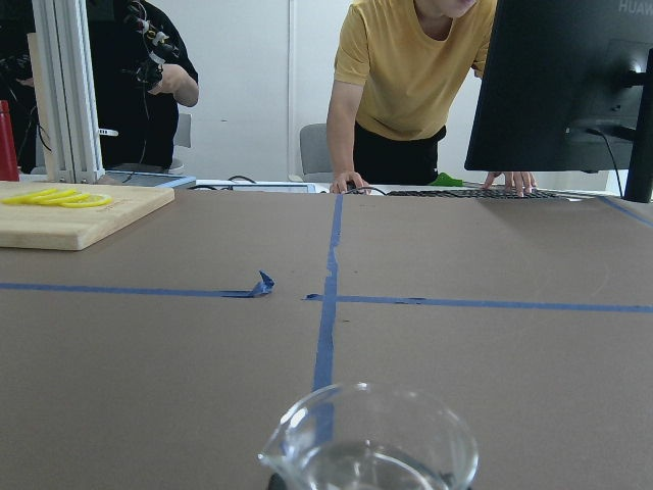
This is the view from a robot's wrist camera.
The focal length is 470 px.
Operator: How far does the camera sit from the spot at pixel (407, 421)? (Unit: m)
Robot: 0.219 meters
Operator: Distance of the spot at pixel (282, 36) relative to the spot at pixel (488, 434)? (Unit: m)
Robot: 2.514 meters
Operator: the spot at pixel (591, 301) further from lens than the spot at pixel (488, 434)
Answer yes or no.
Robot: yes
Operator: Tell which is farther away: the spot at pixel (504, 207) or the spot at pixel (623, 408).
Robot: the spot at pixel (504, 207)
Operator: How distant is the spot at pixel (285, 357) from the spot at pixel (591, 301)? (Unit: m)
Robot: 0.247 meters
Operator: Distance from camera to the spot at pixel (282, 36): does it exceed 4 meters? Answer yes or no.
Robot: no
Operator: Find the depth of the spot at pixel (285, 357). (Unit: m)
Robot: 0.274 meters
